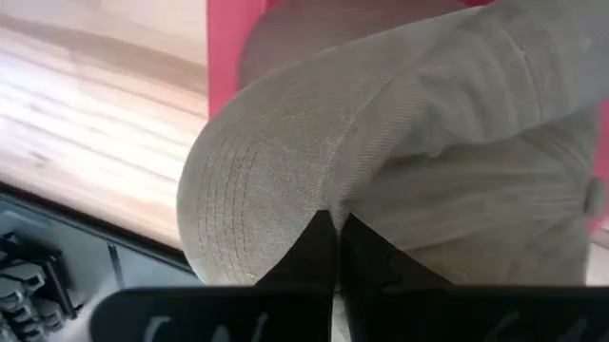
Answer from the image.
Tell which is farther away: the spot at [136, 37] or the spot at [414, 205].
the spot at [136, 37]
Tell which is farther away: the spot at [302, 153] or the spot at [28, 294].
the spot at [28, 294]
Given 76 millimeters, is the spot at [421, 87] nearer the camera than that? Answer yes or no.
no
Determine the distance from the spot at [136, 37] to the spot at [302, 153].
245 millimeters
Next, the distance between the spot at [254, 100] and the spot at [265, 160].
27 millimeters
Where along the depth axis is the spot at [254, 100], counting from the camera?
130 millimeters
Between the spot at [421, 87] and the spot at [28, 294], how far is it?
4079 millimeters
